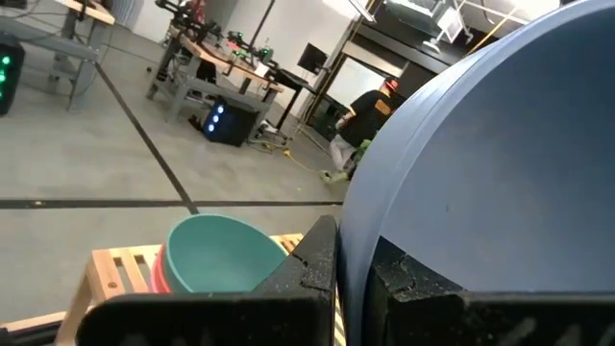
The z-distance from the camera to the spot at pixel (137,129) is 3008mm.
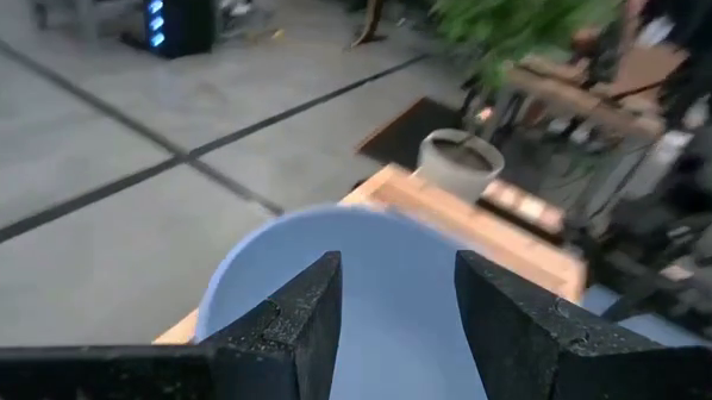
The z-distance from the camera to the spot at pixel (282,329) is 63mm.
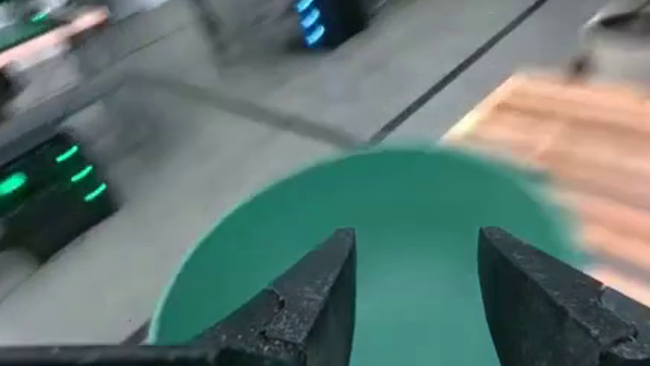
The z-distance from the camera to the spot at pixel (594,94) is 397mm.
